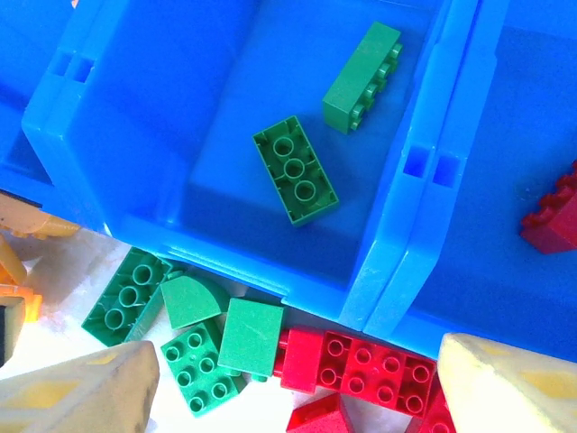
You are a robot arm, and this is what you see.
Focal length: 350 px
With y growing downward, would a filter keeping objects whose y is smaller than the y of the red lego at [325, 415] keep the green lego at [361, 78]? yes
Slicing the image top to bottom at a point between the red lego at [325, 415] and the green brick at [205, 383], would the red lego at [325, 415] be in the left or right half? right
When the green brick at [205, 383] is spotted after the red lego at [325, 415] during a straight side-to-side glance across the photo, toward which side, left or right, is the glance moving? left
After a quarter turn clockwise of the image, which of the red lego at [325, 415] or the green lego at [361, 78] lies closer to the right edge? the green lego
